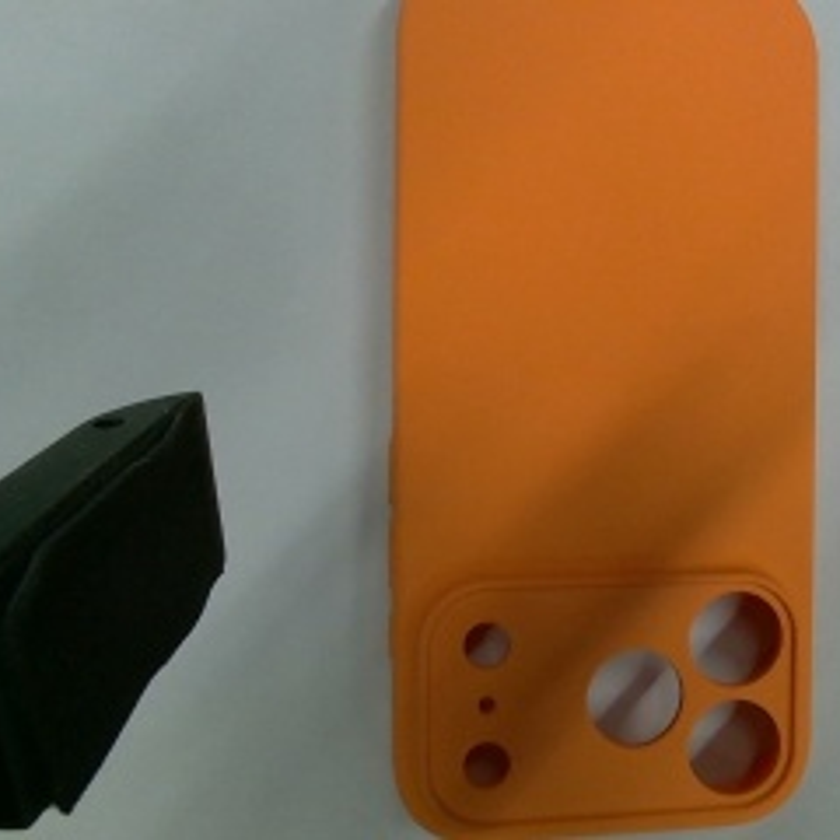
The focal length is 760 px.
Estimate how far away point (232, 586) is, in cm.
13.3
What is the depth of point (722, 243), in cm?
13.3
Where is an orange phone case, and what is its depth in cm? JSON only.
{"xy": [603, 351], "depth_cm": 13.0}
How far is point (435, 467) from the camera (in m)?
0.126
